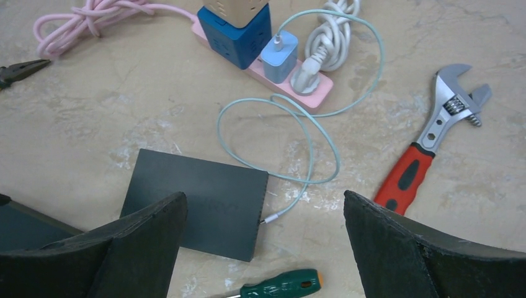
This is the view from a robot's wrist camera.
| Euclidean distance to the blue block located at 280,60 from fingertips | 18.7cm. |
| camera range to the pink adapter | 31.7cm. |
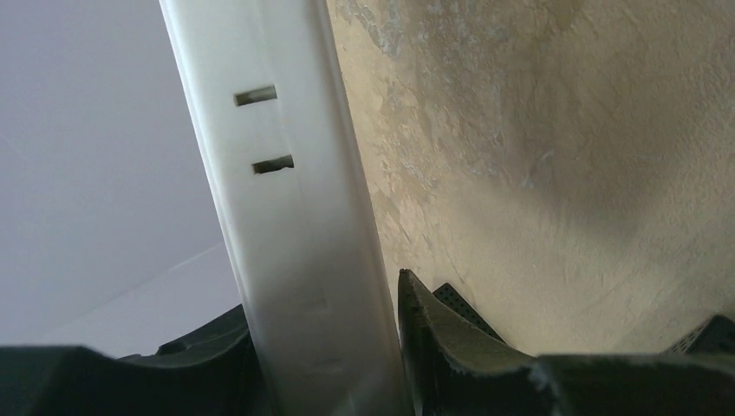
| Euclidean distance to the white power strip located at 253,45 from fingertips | 10.0cm. |
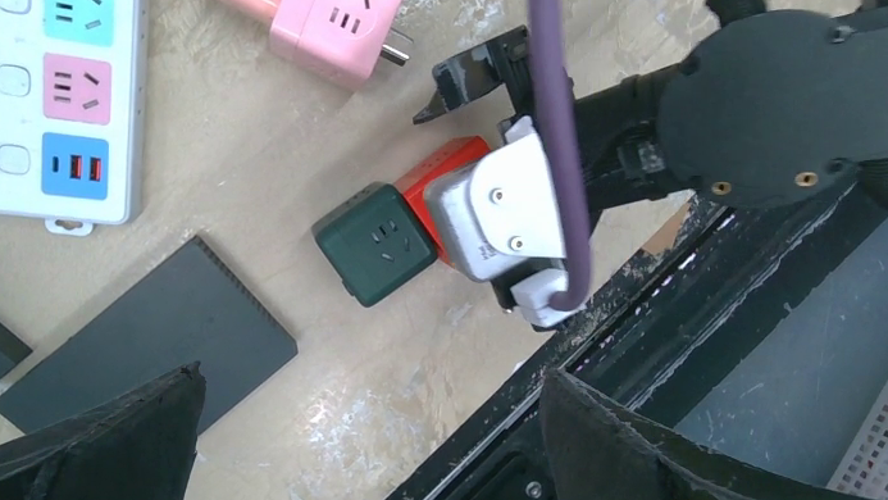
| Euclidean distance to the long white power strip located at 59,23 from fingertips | 28.2cm. |
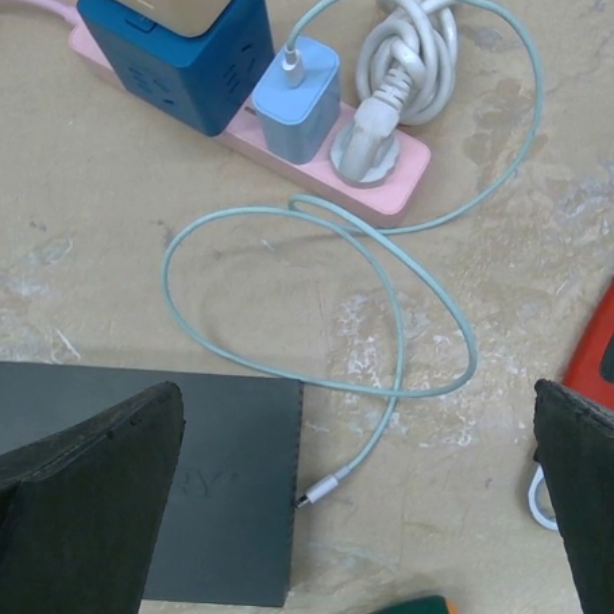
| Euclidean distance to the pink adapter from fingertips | 16.1cm. |
